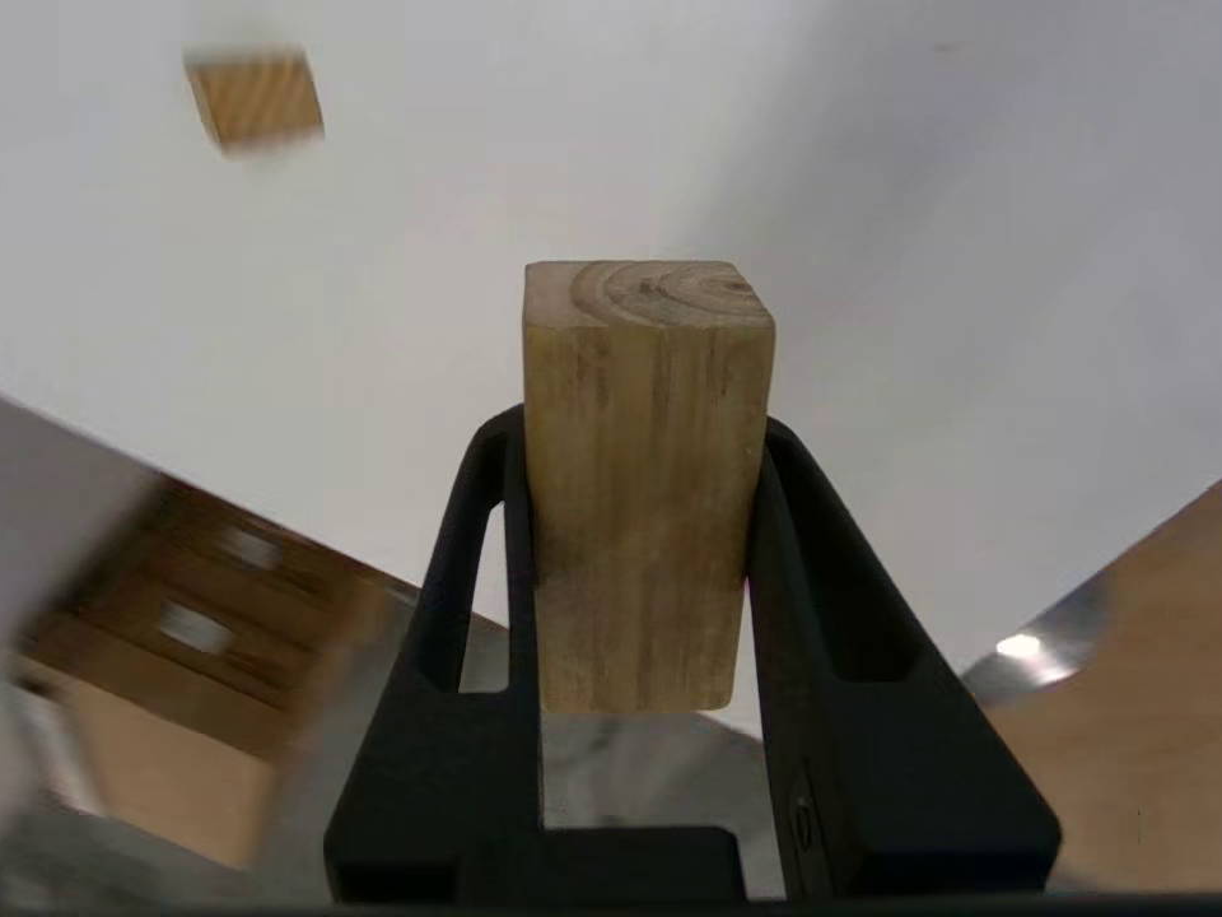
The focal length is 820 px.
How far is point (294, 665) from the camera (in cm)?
98.0
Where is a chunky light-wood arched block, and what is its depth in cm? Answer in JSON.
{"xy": [644, 483], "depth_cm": 10.4}
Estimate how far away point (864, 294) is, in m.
0.271
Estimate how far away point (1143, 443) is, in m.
0.279
